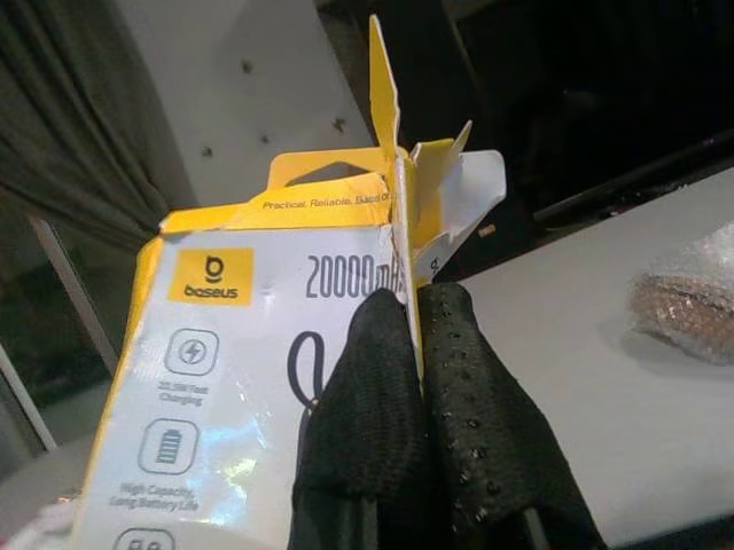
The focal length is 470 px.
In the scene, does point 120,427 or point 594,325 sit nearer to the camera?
point 120,427

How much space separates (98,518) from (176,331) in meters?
0.049

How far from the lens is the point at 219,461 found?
0.391ft

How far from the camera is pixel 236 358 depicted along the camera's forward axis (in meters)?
0.133

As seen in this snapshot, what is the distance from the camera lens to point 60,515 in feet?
1.722

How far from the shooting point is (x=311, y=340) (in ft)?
0.430

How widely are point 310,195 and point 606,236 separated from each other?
74.0cm

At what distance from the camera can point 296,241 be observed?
0.144 meters

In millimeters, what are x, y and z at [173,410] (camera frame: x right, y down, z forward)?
(-53, 37, 126)

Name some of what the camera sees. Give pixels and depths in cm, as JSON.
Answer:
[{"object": "box", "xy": [218, 377], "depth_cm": 13.0}]

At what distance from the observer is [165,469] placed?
4.67 inches

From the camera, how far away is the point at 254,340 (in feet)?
0.441

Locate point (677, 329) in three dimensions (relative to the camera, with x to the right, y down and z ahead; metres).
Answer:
(0.222, 0.041, 0.337)

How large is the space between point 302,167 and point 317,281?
0.043 metres

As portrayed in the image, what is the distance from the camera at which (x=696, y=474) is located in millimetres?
251

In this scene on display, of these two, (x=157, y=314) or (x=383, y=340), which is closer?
(x=383, y=340)

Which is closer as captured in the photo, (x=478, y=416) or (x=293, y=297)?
(x=478, y=416)

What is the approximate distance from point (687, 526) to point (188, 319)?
0.251m
